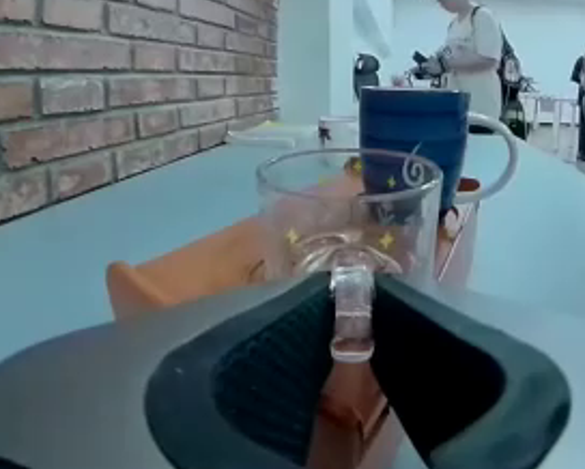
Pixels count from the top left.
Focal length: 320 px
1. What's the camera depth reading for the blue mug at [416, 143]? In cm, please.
17.1 centimeters
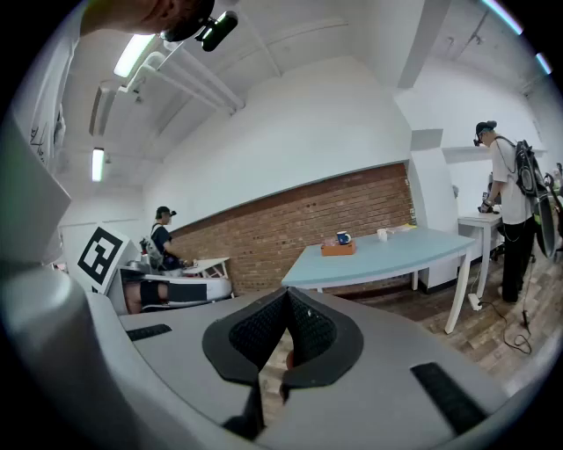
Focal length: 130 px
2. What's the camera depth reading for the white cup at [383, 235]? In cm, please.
88.9 centimeters
